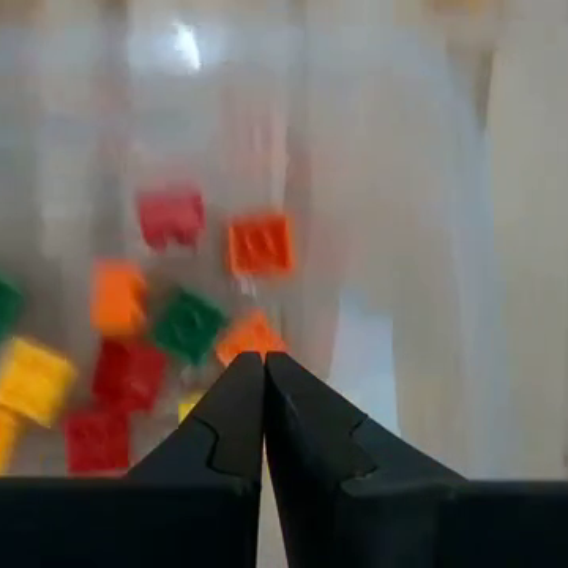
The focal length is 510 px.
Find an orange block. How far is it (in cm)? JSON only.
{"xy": [253, 336], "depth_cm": 26.5}
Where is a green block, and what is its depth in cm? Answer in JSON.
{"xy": [190, 324], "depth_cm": 25.8}
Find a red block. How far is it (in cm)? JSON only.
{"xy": [98, 444], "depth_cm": 25.9}
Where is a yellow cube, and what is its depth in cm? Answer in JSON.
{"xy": [35, 379], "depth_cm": 25.0}
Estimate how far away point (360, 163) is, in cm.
29.2
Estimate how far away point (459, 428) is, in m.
0.30
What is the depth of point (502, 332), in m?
0.30
